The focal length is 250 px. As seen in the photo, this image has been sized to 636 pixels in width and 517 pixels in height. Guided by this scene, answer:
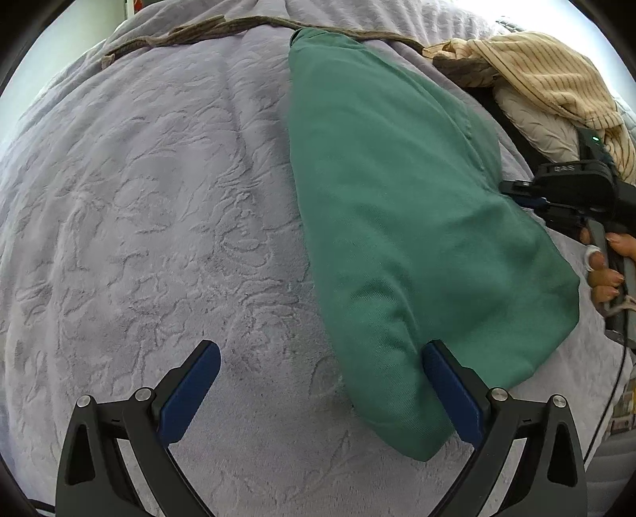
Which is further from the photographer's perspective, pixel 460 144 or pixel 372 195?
pixel 460 144

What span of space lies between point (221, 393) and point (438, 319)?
122 millimetres

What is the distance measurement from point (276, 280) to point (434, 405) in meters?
0.103

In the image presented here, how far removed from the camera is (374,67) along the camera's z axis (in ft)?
0.457

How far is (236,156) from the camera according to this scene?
16.1cm

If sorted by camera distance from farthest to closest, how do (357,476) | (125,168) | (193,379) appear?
(125,168) > (357,476) > (193,379)

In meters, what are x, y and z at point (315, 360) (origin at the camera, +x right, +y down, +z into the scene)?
(-0.002, 0.050, 0.129)

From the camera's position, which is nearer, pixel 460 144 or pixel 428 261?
pixel 428 261

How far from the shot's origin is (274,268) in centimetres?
13.3

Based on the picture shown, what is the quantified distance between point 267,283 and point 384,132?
4.30 inches

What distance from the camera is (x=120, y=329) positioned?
110 mm

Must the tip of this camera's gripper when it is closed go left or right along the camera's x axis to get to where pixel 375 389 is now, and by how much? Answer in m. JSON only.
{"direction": "right", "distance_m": 0.024}

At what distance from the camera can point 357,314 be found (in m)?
0.096

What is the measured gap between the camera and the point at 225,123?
17.0 centimetres

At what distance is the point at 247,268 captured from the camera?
0.429ft

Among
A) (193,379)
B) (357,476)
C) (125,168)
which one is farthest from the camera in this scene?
(125,168)

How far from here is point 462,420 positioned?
0.205ft

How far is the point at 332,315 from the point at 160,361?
0.102m

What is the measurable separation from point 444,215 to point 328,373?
0.353 ft

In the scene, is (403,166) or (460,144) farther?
(460,144)

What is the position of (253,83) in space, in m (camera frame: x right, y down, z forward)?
(-0.070, -0.201, 0.200)

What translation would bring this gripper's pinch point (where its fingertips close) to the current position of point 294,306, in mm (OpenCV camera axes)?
(-13, -15, 0)

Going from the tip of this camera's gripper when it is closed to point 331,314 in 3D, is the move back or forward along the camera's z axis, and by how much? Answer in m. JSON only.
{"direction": "back", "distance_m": 0.026}

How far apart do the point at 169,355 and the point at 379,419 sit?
11.5cm

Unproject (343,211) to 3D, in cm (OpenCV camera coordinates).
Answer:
(1.1, -2.7, 10.9)

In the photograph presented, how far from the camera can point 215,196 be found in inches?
5.72

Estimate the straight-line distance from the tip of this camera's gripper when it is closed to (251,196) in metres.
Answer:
0.094
